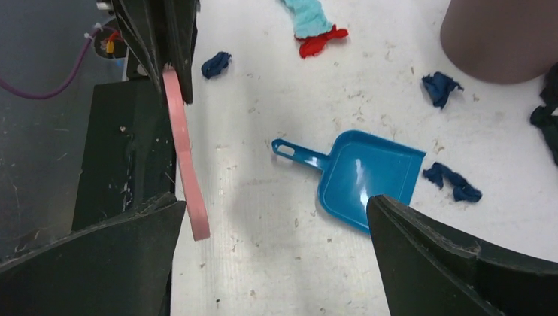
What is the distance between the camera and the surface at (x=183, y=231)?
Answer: 0.413 m
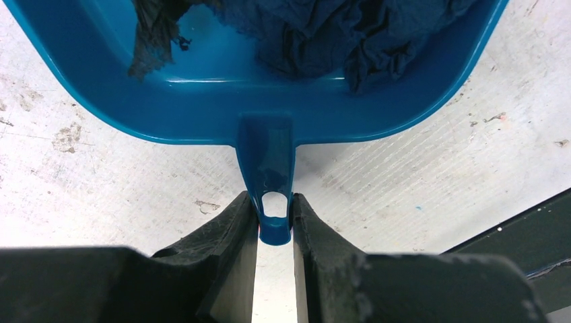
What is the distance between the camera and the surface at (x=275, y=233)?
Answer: 0.138 m
